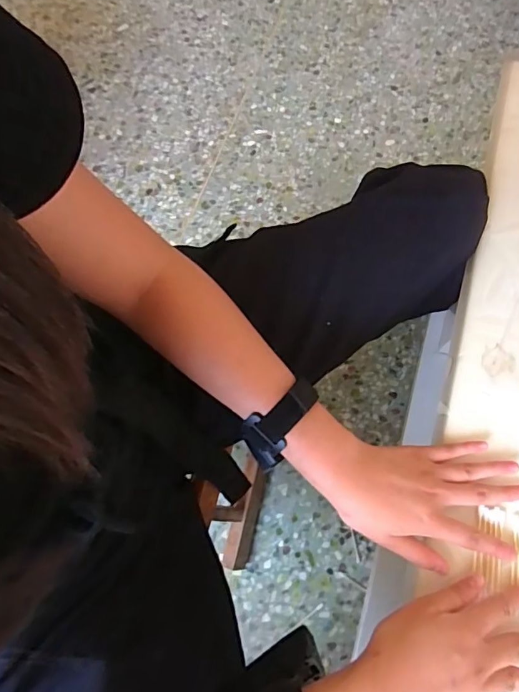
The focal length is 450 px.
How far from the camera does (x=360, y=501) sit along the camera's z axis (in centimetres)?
34.4

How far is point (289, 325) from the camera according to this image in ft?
1.412

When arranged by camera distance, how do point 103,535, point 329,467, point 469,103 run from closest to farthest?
1. point 329,467
2. point 103,535
3. point 469,103

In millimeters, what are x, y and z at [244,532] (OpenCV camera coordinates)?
(-8, 285, 760)

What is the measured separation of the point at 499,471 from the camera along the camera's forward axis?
1.174ft

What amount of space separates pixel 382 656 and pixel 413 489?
0.346 ft

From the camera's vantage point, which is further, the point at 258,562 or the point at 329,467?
the point at 258,562

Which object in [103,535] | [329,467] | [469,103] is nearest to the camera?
[329,467]

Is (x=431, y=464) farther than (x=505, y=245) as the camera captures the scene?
No

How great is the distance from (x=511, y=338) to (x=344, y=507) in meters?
0.216

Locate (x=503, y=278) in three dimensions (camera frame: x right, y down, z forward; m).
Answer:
(0.244, -0.068, 0.405)

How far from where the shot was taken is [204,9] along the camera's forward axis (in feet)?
3.576

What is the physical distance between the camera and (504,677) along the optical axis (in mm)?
317

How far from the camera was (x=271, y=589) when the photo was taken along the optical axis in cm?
75.1

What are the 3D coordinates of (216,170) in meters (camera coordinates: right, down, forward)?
(-0.078, -0.370, 0.951)

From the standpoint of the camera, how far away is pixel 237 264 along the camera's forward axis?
1.450 ft

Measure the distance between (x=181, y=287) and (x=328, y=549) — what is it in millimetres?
573

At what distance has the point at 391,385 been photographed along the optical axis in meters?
0.793

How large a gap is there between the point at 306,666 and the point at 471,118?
103.4 cm

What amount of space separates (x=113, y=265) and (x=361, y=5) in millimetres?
1159

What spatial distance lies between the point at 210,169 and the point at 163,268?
692mm

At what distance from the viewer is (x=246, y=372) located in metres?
0.347

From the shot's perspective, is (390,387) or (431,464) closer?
(431,464)
